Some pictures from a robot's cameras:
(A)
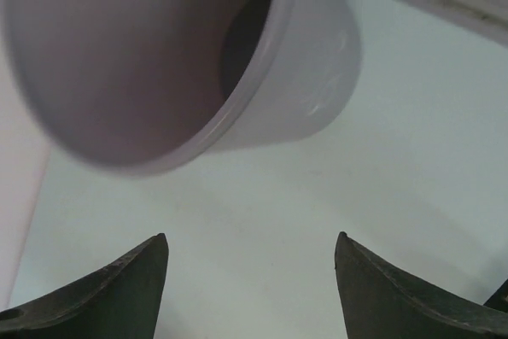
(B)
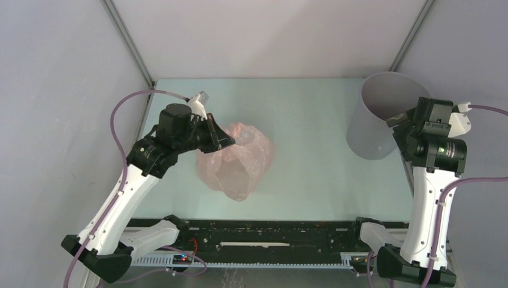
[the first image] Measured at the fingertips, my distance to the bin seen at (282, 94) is 14.8 cm.
